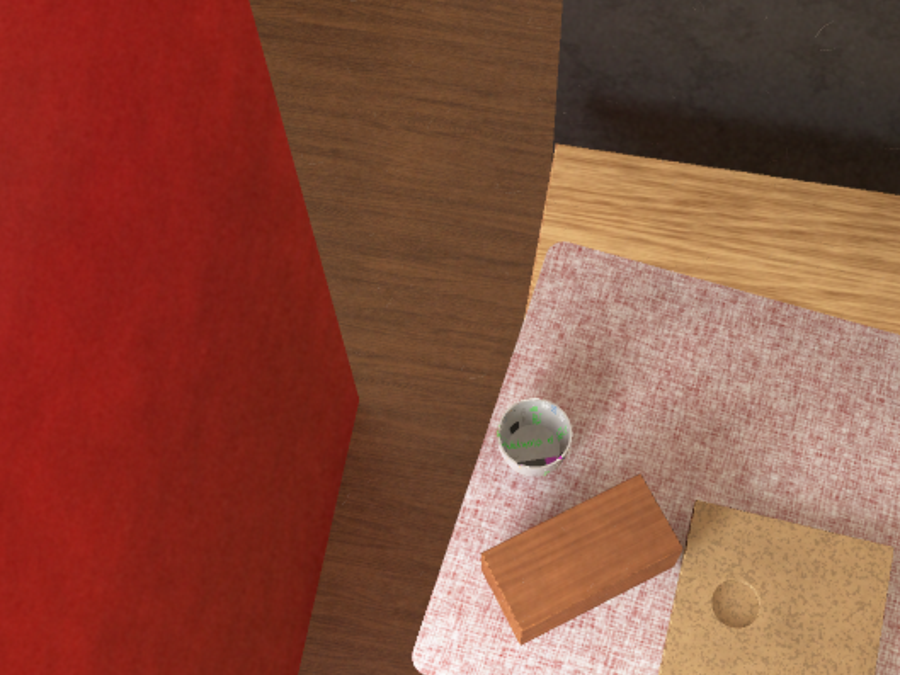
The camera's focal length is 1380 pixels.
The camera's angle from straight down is 23°.
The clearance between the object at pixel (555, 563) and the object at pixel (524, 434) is 4.1 cm.
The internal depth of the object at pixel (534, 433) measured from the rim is 4.2 cm.
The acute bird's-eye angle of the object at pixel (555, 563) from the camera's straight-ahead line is 68°.
